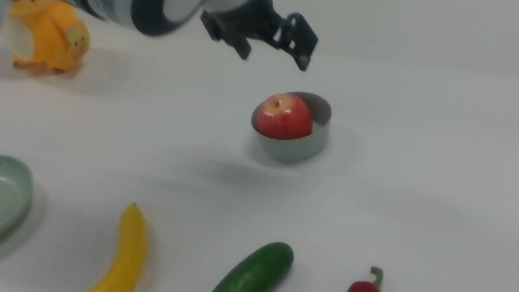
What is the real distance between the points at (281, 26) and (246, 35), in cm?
6.3
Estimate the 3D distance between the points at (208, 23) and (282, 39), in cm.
10.3
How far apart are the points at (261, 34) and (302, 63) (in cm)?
7.9
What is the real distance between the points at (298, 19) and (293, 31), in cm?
1.8
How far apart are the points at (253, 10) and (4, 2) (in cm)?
35.2
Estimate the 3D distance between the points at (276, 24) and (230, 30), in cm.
5.7
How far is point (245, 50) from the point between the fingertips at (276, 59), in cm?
4.5
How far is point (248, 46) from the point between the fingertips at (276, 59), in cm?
4.5
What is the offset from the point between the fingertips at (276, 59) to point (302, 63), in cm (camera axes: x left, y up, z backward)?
-3.3, -0.6, 3.9
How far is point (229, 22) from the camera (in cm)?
96.3
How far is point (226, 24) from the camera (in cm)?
97.0
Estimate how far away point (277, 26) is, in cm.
99.3
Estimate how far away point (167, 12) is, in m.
0.82
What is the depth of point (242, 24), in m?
0.96
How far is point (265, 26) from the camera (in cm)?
99.1
